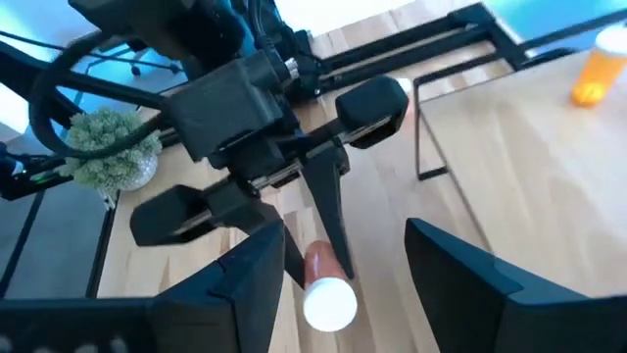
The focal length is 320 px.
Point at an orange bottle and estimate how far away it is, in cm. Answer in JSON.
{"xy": [329, 304], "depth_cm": 15.2}
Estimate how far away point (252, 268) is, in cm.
7.0
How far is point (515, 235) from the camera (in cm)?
23.5
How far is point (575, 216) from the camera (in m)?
0.230
